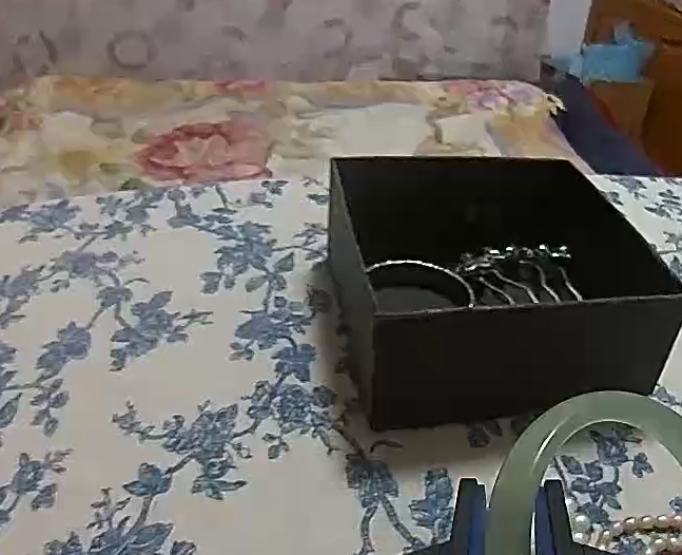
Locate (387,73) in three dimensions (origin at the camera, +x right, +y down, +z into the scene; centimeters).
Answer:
(13.5, -70.4, 217.3)

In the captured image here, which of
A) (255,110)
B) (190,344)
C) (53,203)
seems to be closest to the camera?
(190,344)

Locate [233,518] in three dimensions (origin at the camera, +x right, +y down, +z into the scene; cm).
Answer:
(-4.0, 8.0, 21.1)

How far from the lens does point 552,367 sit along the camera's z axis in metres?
0.235

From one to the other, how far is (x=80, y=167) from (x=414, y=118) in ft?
2.170

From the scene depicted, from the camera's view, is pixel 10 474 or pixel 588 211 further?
pixel 588 211

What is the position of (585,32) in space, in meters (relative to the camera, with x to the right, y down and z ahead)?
(0.858, -0.936, 2.175)

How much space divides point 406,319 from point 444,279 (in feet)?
0.352

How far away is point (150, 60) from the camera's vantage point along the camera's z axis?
1984 mm

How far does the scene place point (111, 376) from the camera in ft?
0.877

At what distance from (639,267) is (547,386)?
7.1cm

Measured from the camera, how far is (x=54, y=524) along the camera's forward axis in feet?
0.670

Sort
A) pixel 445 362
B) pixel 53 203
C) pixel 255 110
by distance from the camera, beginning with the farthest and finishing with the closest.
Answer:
1. pixel 255 110
2. pixel 53 203
3. pixel 445 362

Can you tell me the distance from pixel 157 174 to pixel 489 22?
149.1cm

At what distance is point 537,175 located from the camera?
32.8 centimetres

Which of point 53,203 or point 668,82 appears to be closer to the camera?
point 53,203

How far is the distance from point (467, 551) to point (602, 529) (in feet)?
0.458

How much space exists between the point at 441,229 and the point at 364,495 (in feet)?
0.521

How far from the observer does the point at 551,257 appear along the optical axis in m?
0.321

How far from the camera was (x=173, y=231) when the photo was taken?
365 mm

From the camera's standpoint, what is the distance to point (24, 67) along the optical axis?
1.886m

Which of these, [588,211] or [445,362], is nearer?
[445,362]

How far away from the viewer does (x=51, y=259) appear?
34.1 cm
